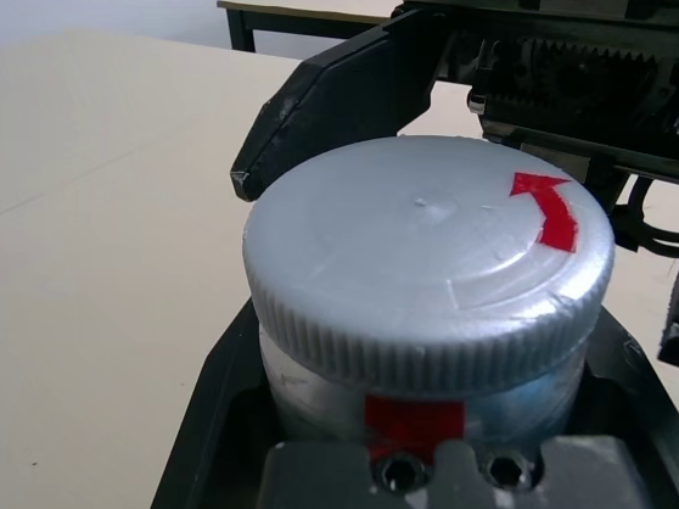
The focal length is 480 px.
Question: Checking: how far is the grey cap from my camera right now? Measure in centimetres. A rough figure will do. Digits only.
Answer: 7

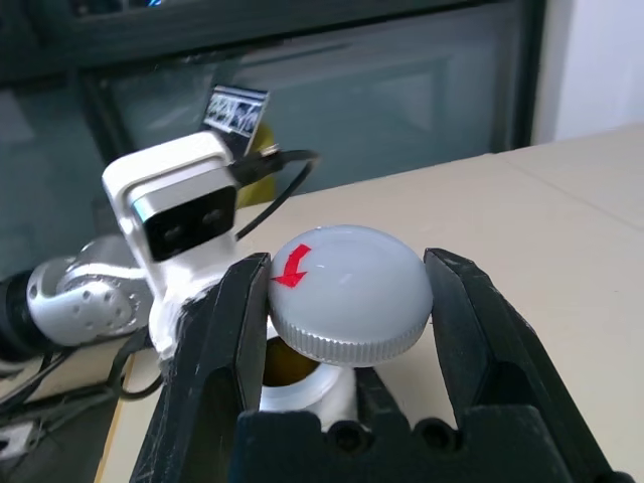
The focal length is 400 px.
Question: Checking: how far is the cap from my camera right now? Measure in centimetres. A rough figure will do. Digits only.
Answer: 11

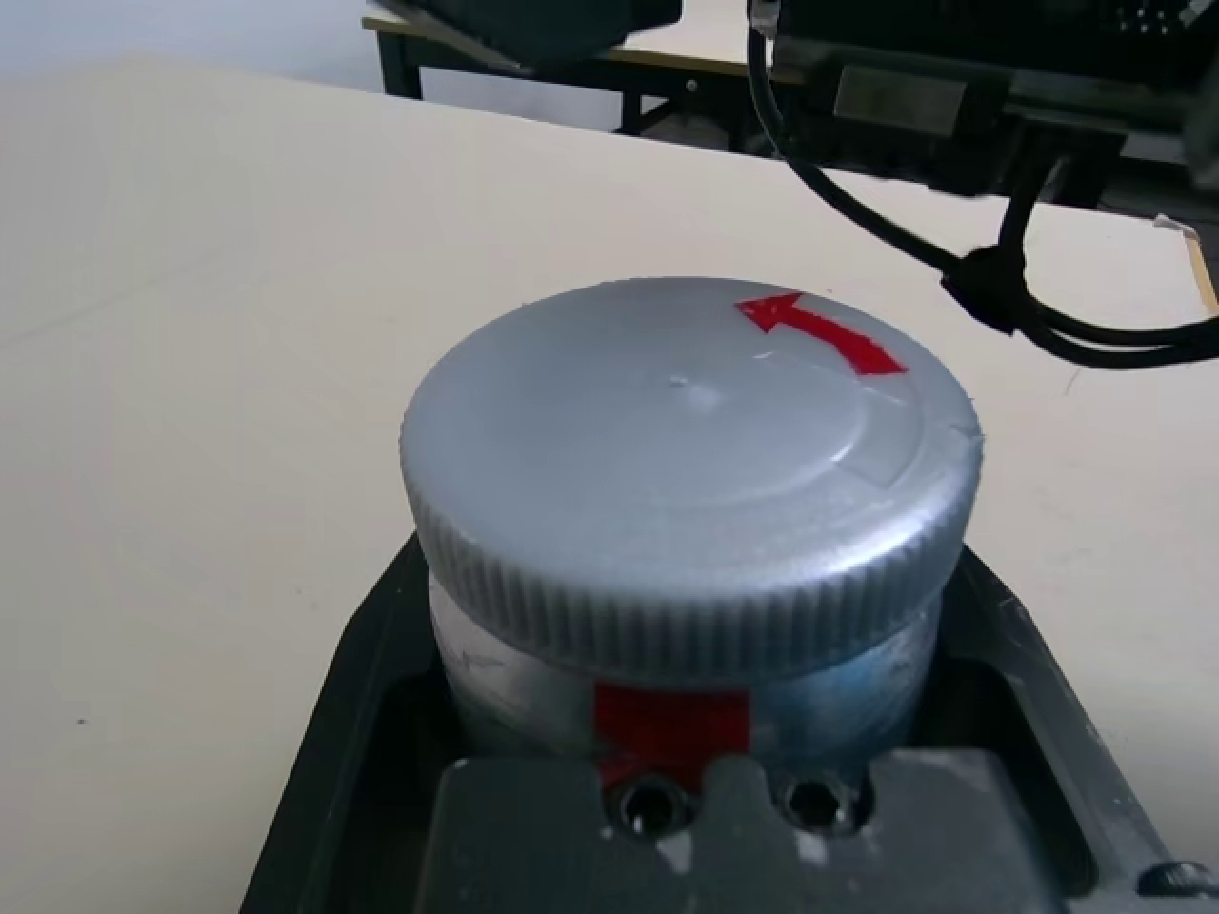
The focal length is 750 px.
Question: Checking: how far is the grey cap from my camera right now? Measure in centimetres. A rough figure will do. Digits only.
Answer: 7

